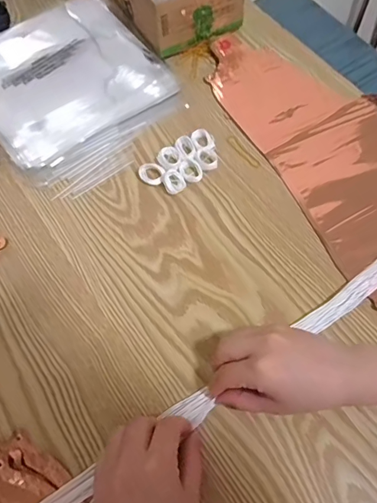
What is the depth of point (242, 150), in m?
0.48
